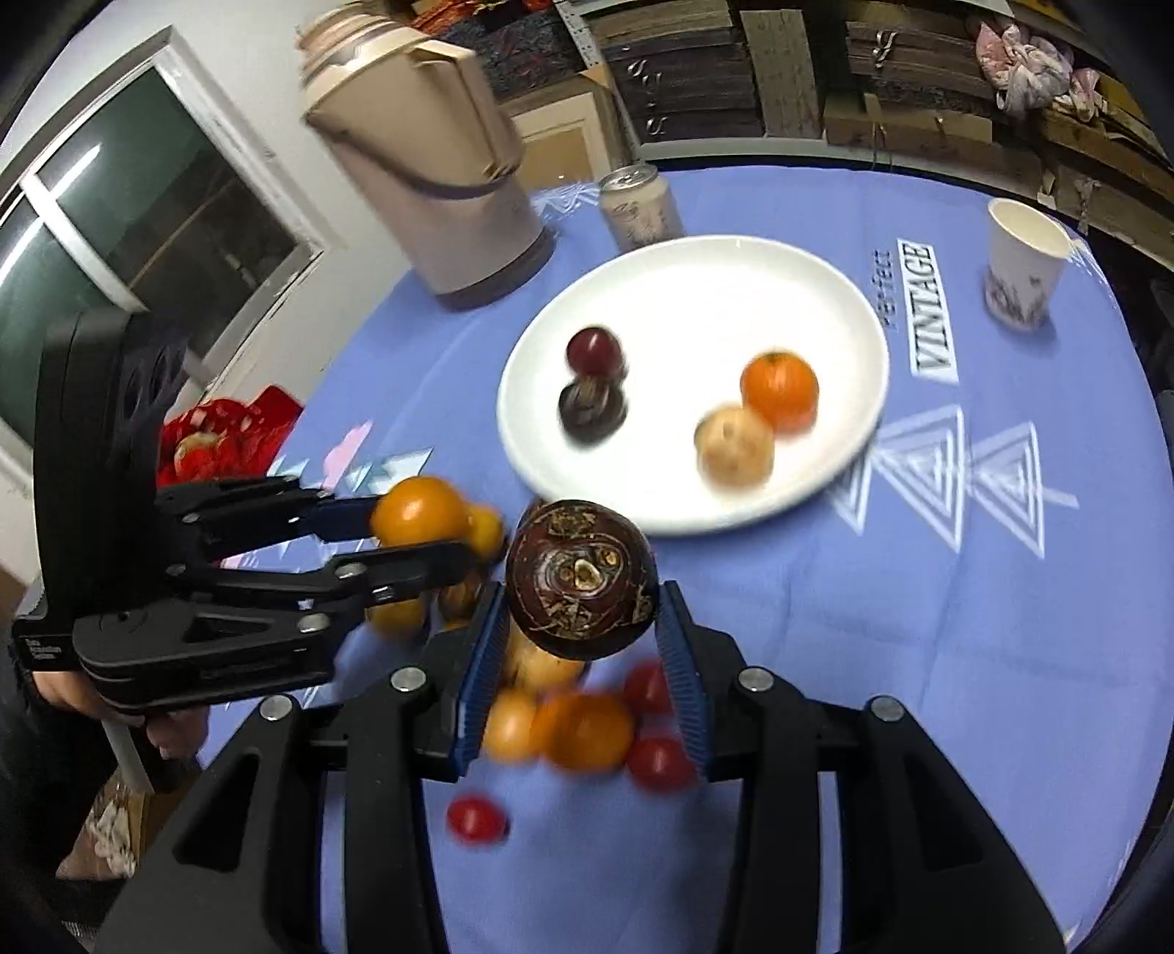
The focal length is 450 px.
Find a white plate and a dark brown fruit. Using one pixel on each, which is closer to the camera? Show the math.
White plate: pixel (844, 294), depth ≈ 24.2 cm
Dark brown fruit: pixel (580, 588), depth ≈ 10.7 cm
Depths: 10.7 < 24.2
Answer: dark brown fruit
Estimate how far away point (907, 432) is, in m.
0.213
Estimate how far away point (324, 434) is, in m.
0.457
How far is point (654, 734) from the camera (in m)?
0.180
